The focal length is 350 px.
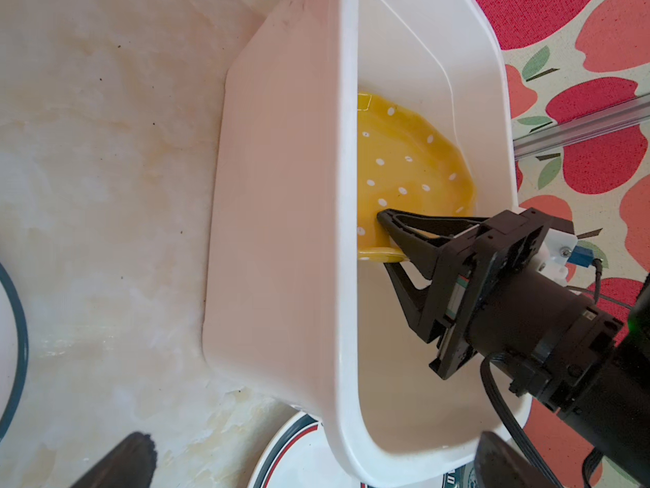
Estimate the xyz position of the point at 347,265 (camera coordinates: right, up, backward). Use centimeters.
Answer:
(0.9, -0.9, -15.6)

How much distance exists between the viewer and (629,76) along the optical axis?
1.960 feet

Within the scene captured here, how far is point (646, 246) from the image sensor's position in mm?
627

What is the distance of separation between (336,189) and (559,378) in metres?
0.141

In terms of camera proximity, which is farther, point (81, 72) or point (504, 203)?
point (504, 203)

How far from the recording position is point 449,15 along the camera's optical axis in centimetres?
31.4

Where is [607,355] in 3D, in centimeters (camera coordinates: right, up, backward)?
(13.3, -4.9, -16.7)

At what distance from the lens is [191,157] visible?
0.981 feet

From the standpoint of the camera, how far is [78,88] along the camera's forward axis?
245mm

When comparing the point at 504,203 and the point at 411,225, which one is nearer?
the point at 411,225

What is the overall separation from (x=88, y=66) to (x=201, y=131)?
0.091 m

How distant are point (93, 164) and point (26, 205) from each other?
0.049 meters

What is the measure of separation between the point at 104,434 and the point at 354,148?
23.8 centimetres

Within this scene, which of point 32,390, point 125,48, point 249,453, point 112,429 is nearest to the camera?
point 32,390

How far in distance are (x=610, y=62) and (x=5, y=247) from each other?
78.6 cm

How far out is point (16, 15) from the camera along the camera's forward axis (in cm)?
22.5

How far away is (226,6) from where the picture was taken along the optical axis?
0.347m

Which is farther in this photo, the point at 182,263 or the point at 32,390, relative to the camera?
the point at 182,263

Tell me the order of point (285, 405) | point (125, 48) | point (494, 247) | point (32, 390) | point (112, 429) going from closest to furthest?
point (494, 247) < point (32, 390) < point (112, 429) < point (125, 48) < point (285, 405)

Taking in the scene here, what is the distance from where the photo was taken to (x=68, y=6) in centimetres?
24.8

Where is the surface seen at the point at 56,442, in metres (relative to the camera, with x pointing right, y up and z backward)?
(-0.169, -0.116, -0.209)

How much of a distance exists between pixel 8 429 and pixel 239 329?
0.133m

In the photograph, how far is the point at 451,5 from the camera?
305mm
